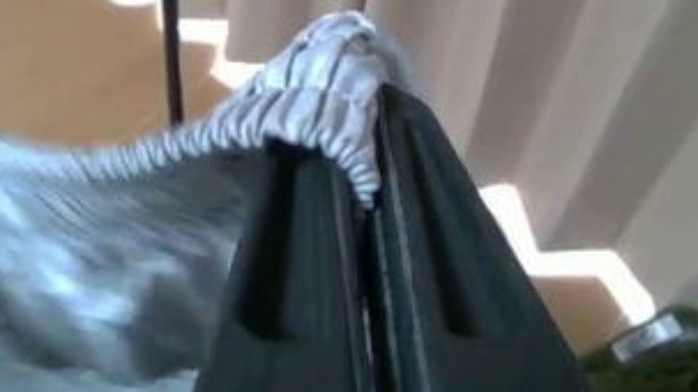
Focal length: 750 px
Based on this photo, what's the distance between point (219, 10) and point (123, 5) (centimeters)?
20.8 centimeters
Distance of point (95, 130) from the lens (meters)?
1.195 meters
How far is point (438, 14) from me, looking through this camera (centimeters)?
101.5 centimeters
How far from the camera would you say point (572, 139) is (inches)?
41.3 inches
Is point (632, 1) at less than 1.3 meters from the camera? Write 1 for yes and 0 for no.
1
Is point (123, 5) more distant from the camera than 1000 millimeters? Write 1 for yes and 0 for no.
1
